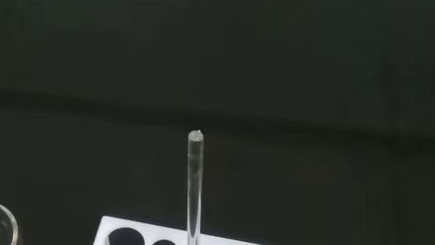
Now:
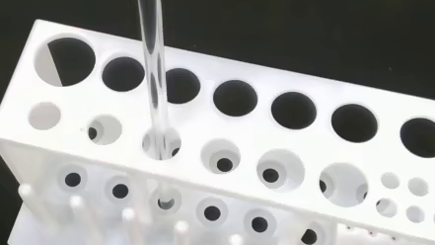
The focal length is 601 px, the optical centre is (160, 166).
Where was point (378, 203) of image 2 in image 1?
out of view
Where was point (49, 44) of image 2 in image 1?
[111, 232]
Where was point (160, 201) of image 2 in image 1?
out of view
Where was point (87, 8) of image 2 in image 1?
[123, 198]
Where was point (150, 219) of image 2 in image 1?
out of view
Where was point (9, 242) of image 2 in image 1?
out of view
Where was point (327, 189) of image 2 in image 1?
out of view
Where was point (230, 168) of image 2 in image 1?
out of view
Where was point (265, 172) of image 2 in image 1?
out of view
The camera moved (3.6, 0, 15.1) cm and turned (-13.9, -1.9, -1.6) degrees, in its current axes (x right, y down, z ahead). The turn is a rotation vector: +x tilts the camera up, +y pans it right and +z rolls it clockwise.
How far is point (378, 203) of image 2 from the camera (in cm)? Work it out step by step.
In image 1: out of view, so can't triangulate
Depth by eye: about 27.3 cm
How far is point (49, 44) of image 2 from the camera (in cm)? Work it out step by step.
In image 1: (111, 232)
Lens distortion: small
Corrected for the turn = (111, 232) rotated by (13.9, 1.9, 1.6) degrees = (131, 84)
Shift in x = 131 - 49 = 82 px
Pixels from centre = 131 - 160 = -29 px
Depth = (focal length * move right - pixels from centre * move ahead) / shift = (601 * 3.6 - (-29) * 15.1) / 82 = (2163.6 - (-437.9)) / 82 = 2601.5 / 82 = 31.7 cm
